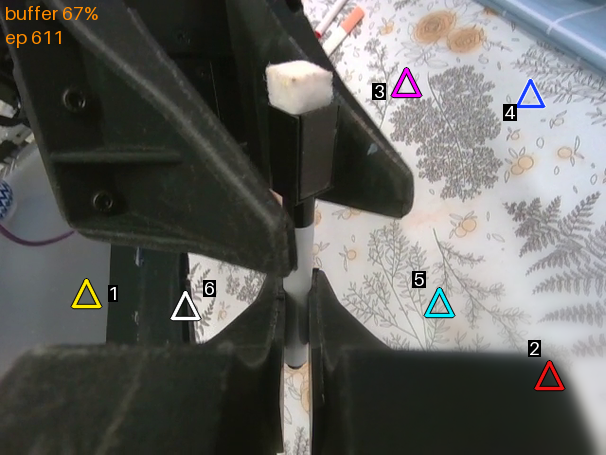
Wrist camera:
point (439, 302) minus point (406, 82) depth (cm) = -9
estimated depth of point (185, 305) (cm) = 39
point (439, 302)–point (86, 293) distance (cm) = 46
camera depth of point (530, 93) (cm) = 28
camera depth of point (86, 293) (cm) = 50
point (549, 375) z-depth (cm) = 3
